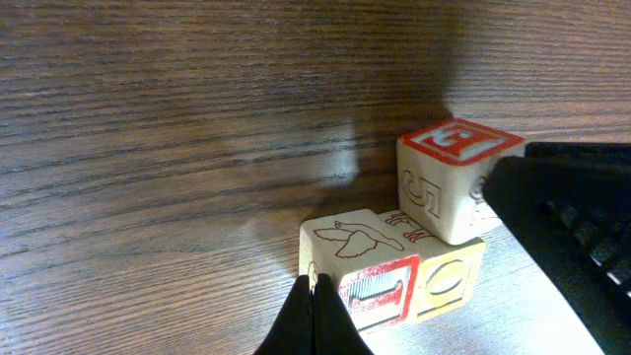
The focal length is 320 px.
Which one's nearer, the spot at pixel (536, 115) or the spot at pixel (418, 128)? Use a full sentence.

Between the spot at pixel (536, 115) and the spot at pixel (418, 128), the one closer to the camera is the spot at pixel (418, 128).

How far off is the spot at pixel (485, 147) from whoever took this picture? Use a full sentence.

The picture puts the spot at pixel (485, 147) at a depth of 4.1 inches.

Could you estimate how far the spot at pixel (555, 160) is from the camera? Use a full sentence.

The camera is separated from the spot at pixel (555, 160) by 3.4 inches.

